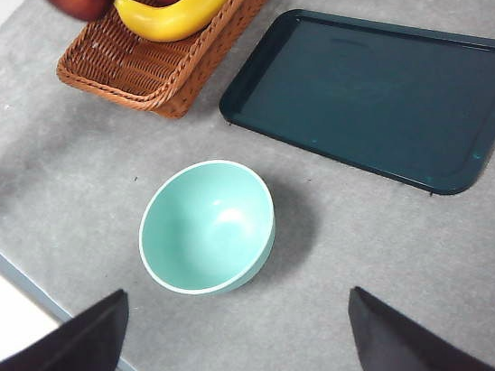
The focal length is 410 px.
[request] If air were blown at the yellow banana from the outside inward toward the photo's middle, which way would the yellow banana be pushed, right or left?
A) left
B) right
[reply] B
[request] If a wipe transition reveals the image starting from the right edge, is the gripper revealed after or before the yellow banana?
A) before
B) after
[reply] A
